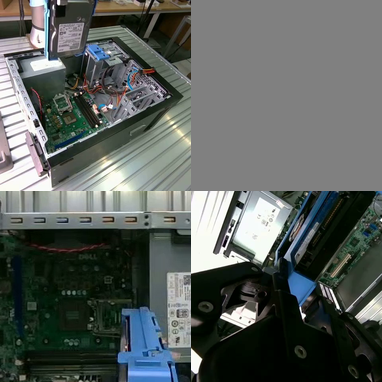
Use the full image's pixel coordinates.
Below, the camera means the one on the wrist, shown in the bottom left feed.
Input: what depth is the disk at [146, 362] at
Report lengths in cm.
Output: 14 centimeters
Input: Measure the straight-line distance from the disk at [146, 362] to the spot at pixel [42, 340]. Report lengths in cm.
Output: 37 centimeters
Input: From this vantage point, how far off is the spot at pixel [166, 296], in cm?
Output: 34 centimeters
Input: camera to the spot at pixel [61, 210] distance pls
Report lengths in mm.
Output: 493 millimeters
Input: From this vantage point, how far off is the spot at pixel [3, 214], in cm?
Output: 32 centimeters
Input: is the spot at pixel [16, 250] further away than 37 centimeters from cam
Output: yes
